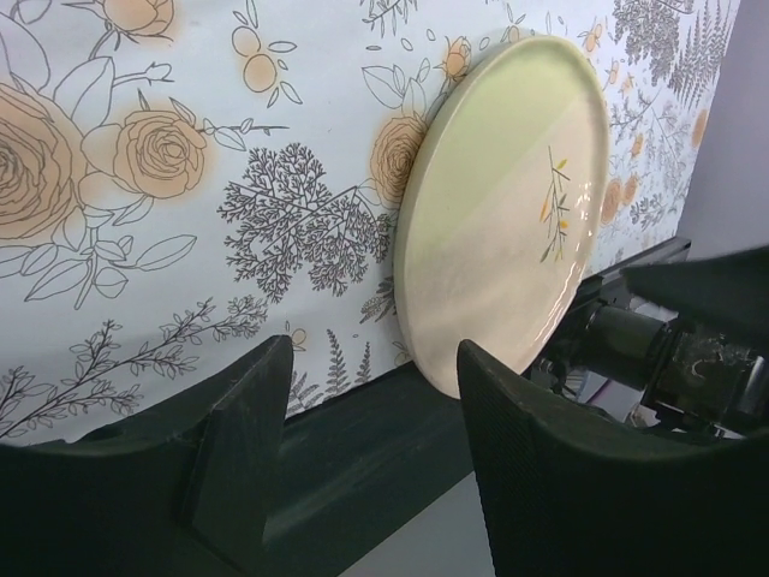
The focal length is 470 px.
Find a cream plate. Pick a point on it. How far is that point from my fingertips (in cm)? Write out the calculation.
Where the fingertips would meet: pixel (370, 350), depth ≈ 14.9 cm
Cream plate: pixel (500, 210), depth ≈ 27.5 cm
Forward = object depth − fingertip depth = 27.5 − 14.9 = 12.6 cm
Right of the fingertips ≈ 7.5 cm
Down from the fingertips ≈ -6.6 cm
Straight-line distance = √(forward² + right² + down²) = √(12.6² + 7.5² + (-6.6)²) = 16.1 cm
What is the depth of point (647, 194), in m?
0.449
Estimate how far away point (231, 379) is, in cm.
10.7
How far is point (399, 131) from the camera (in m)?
0.205
